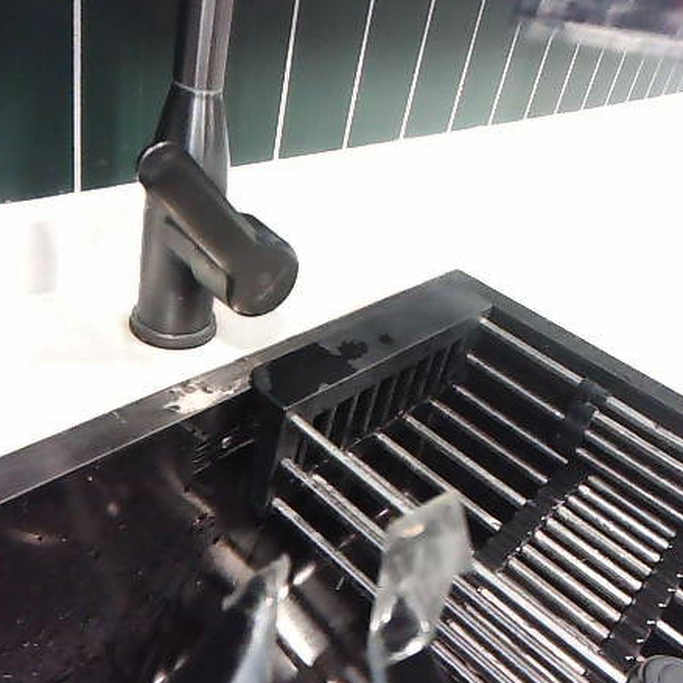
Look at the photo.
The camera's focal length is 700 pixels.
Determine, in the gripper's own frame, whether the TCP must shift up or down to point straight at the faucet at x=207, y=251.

down

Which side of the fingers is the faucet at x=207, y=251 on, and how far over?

left by 7.2 cm

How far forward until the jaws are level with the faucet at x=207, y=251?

about 21.7 cm

